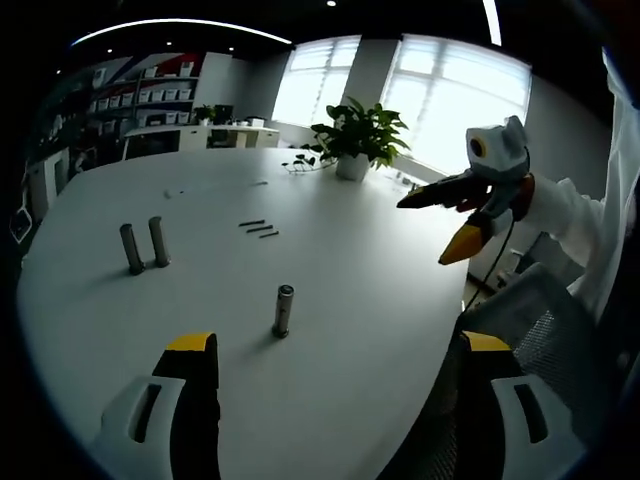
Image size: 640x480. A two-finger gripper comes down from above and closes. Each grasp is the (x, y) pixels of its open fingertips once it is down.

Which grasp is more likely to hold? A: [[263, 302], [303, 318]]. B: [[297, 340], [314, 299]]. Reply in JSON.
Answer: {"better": "A", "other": "slips"}

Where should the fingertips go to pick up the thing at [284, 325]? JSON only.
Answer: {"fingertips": [[268, 307], [296, 317]]}

